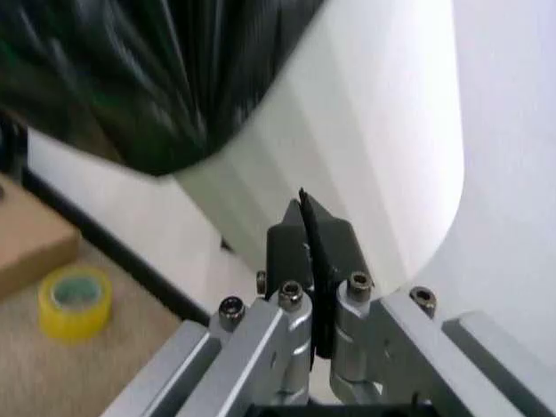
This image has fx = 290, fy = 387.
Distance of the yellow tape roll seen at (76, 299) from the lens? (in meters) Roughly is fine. Close to 0.56m.
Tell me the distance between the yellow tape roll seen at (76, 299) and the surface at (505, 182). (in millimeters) roughly 756mm
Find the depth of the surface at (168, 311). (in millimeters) Roughly 656mm from the viewpoint.
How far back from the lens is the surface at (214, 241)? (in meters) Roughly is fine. Looks like 0.59m.
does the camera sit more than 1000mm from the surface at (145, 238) Nope
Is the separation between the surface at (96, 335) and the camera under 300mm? Nope
